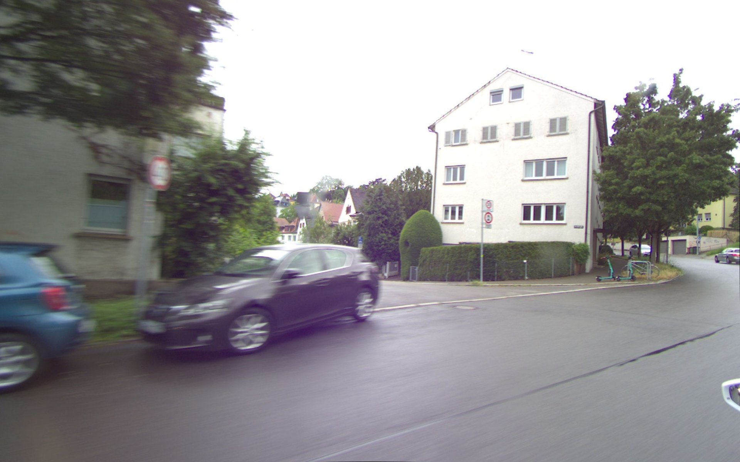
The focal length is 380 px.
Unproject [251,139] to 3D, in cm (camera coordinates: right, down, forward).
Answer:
(-336, -250, 1053)

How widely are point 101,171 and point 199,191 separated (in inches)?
96.3

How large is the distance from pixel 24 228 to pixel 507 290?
12.6 m

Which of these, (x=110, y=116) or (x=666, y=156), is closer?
(x=110, y=116)

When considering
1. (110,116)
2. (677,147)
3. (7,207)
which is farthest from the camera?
(677,147)

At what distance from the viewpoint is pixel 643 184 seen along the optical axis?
23473 millimetres

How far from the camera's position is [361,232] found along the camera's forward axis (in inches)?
1393

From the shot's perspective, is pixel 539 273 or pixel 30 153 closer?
pixel 30 153

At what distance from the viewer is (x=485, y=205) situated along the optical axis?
20036mm

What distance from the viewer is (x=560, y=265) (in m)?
21.4

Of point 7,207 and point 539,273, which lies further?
point 539,273

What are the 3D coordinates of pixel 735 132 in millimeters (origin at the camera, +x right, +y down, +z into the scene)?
(20266, -5447, 21224)

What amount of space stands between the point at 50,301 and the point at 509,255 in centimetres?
2024

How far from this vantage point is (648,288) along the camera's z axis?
1326 cm

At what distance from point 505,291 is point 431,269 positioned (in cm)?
1326

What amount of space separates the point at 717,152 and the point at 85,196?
2988 cm

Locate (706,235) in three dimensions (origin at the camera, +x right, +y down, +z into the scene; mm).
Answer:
(52811, 248, 60102)

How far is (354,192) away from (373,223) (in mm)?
28966

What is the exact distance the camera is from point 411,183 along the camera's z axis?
41.7 meters

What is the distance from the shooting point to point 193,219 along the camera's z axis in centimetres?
1015

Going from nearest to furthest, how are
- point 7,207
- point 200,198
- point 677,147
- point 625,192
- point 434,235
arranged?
point 7,207 < point 200,198 < point 677,147 < point 625,192 < point 434,235

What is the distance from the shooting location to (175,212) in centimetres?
1165

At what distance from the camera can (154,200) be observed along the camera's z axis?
392 inches
